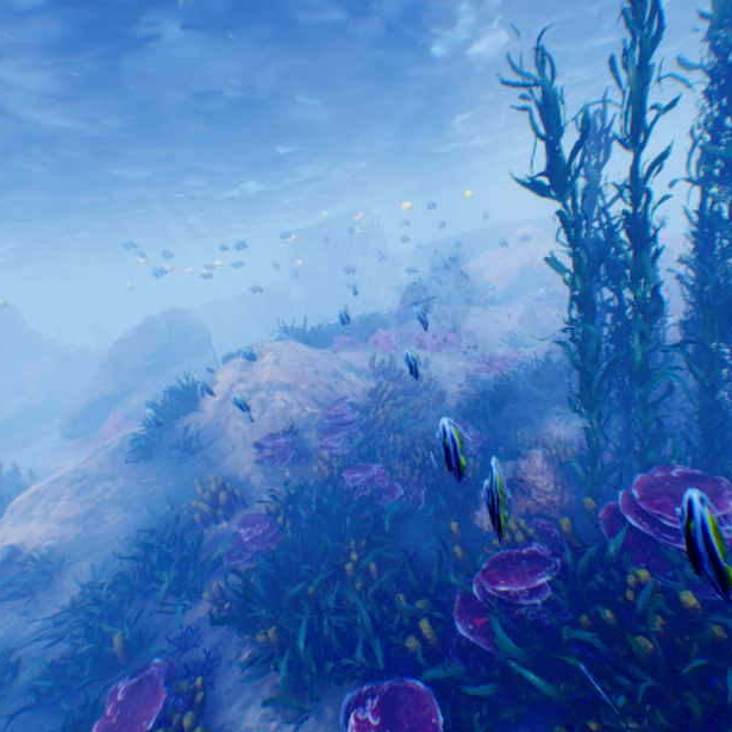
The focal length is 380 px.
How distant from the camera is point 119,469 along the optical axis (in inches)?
435

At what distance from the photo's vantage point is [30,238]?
1069 inches

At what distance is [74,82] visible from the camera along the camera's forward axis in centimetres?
1161

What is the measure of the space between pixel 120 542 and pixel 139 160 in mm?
17364

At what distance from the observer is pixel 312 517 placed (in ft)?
29.0

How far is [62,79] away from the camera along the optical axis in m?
11.3

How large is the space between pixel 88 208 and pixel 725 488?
3069 cm

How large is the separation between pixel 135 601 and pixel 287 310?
37.9 metres

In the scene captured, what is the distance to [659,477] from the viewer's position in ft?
17.0

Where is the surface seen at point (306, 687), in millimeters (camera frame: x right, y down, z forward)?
(-821, 4450, 5203)

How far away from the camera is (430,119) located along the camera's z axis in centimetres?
2163

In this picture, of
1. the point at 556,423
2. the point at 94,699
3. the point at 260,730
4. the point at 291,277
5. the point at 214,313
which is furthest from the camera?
the point at 214,313

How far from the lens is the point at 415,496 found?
910cm

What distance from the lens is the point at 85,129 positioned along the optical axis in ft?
47.1

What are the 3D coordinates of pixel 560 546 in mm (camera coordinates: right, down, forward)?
(3156, 2945, 6152)

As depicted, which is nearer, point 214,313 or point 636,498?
point 636,498

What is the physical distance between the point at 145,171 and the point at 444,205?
169ft

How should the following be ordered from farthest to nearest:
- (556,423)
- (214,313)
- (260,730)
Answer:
(214,313) > (556,423) > (260,730)

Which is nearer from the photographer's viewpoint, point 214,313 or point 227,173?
point 227,173

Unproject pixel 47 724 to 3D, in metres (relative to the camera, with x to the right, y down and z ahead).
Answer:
(-4.86, 5.46, 5.72)

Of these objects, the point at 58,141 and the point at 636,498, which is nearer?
the point at 636,498

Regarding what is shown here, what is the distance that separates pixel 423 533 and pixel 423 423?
4682 mm

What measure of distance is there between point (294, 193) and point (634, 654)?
111 feet
